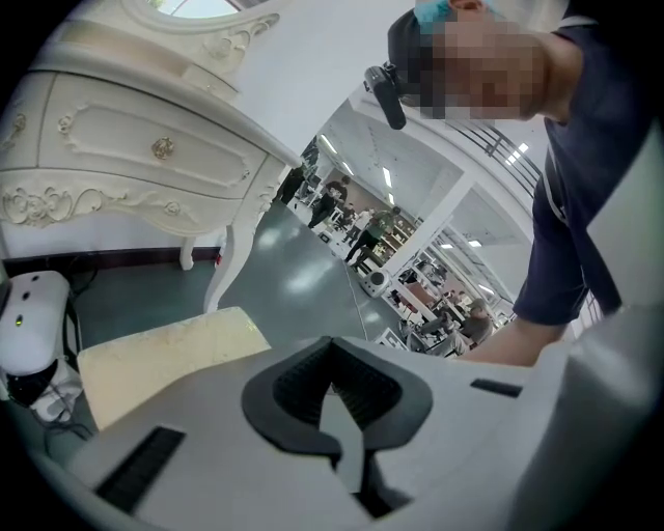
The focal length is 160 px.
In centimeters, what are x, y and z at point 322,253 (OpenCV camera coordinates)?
(-13.1, -14.3, 234.5)

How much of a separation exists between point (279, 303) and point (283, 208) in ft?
7.406

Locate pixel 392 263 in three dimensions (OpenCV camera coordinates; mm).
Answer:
(984, 14, 2394)

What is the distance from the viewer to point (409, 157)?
9.180ft

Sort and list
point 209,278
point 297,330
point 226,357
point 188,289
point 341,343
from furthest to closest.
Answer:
point 297,330
point 209,278
point 188,289
point 226,357
point 341,343

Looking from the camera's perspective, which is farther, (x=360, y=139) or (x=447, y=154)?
(x=360, y=139)

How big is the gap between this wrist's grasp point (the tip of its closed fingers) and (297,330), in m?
0.946

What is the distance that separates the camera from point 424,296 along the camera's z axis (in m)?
2.722

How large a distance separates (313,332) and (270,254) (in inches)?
31.55

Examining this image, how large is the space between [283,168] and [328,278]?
154.9 centimetres

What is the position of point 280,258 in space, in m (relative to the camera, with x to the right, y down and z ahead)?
(-0.481, -0.041, 1.462)

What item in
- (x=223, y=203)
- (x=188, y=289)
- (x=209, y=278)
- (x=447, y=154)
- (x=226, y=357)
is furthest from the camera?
(x=447, y=154)

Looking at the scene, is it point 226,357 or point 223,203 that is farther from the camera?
point 223,203

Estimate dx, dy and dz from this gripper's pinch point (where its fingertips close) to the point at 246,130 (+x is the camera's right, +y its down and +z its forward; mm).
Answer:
(-145, -269, 80)

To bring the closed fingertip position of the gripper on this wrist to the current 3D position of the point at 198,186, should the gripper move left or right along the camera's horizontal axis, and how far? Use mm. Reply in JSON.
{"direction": "left", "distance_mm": 234}

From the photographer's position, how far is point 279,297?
3.513 feet

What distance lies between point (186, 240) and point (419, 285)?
3304mm

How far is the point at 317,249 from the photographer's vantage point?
2364 millimetres

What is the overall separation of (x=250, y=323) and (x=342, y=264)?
2.304 meters

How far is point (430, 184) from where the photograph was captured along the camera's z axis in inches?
122.66

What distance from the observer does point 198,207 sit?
23.3 cm

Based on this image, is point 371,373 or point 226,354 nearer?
point 371,373

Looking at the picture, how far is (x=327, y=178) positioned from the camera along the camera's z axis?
222.21 inches

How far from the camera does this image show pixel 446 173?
217.7cm

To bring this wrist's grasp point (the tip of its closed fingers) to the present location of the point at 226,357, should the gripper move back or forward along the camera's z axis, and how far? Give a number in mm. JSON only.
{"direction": "forward", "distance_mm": 113}

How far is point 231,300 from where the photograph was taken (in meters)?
0.780

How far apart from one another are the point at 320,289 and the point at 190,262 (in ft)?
3.591
